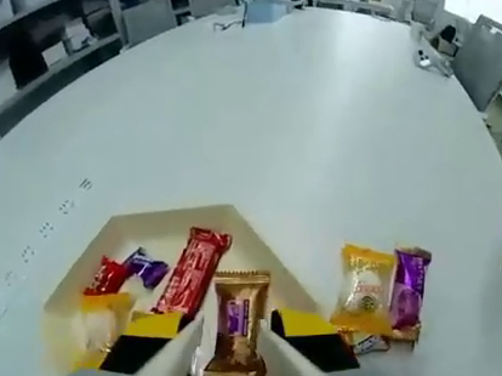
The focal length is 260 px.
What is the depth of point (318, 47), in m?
0.56
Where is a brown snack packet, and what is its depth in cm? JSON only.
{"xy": [237, 363], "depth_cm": 14.1}
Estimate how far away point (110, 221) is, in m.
0.22
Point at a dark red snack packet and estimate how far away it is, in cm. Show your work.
Location: (193, 271)
Endpoints: (176, 265), (210, 282)
Apparent size = √((210 - 176)² + (282 - 265)²) = 38 px
Physical size ≈ 2.9 cm
Depth = focal length · physical size / apparent size = 260 · 2.9 / 38 = 19.8 cm
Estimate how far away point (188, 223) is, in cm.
21.9
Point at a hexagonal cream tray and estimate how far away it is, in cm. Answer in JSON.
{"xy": [161, 232], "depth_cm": 22.3}
